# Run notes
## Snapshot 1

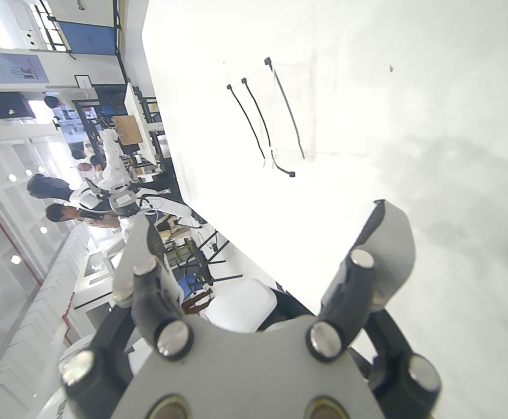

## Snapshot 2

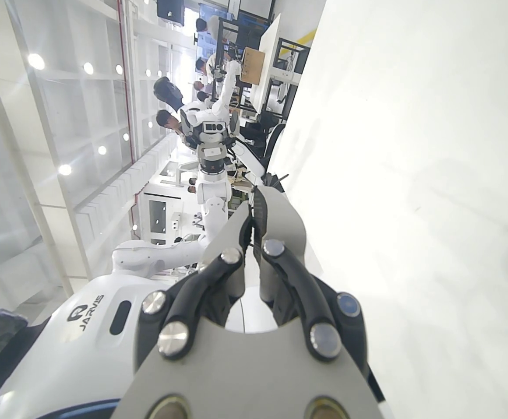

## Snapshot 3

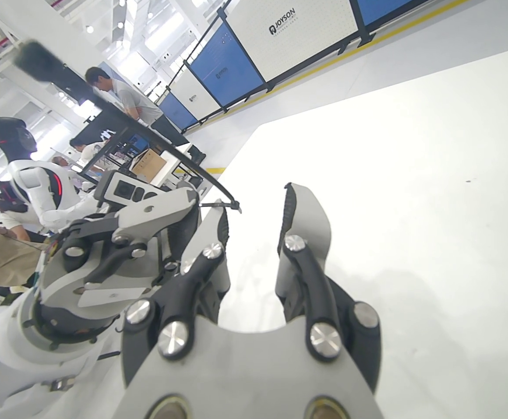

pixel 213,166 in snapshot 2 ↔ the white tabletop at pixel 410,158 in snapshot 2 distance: 0.4 m.
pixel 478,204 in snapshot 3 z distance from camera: 0.2 m.
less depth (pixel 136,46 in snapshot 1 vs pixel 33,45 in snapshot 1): Pixel 136,46 in snapshot 1.
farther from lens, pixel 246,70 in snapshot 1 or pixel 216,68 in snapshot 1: Pixel 216,68 in snapshot 1.
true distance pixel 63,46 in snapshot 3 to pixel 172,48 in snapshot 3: 2.0 m.
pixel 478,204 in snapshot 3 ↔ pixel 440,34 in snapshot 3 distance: 1.9 m.
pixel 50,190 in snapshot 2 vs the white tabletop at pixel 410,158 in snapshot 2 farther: Pixel 50,190 in snapshot 2.
